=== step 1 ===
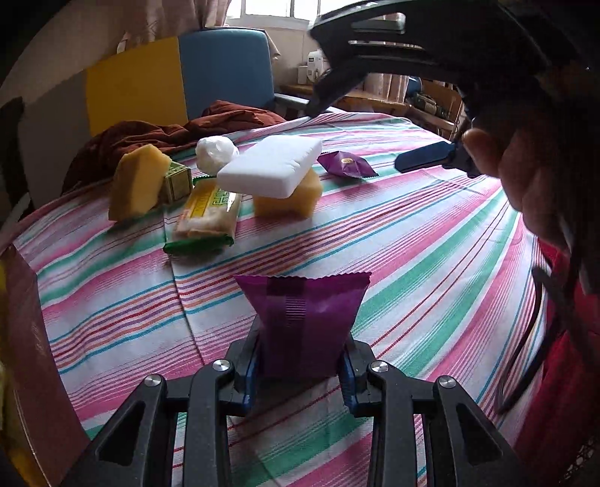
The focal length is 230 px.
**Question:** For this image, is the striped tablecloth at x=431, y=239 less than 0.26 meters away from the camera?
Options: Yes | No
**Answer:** Yes

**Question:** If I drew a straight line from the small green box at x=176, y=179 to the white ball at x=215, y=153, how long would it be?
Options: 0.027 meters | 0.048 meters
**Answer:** 0.048 meters

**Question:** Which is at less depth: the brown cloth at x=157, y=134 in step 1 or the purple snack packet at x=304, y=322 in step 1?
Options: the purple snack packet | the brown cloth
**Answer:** the purple snack packet

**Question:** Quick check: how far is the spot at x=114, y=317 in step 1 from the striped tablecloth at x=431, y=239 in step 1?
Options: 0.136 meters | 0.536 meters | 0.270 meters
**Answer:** 0.270 meters

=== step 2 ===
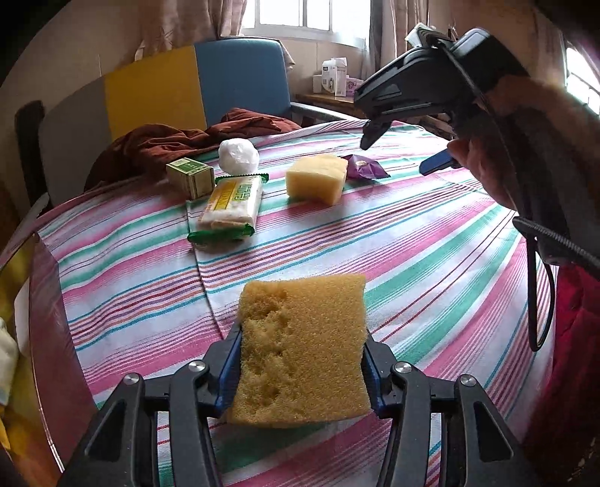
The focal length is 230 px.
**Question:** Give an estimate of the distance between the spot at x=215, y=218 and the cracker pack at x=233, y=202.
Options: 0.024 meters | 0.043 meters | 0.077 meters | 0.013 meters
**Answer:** 0.024 meters

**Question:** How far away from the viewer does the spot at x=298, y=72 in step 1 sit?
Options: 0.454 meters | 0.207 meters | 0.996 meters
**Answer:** 0.996 meters

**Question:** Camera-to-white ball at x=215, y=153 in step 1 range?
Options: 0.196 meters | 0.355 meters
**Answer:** 0.196 meters

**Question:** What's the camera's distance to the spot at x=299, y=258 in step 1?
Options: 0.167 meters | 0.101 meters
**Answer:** 0.167 meters

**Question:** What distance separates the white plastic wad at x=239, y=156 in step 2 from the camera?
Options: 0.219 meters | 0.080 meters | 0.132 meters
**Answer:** 0.219 meters

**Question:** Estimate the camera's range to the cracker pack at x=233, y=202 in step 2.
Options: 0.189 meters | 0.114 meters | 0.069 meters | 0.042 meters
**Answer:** 0.189 meters

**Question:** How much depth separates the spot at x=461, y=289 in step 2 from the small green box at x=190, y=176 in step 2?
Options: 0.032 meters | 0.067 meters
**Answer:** 0.067 meters

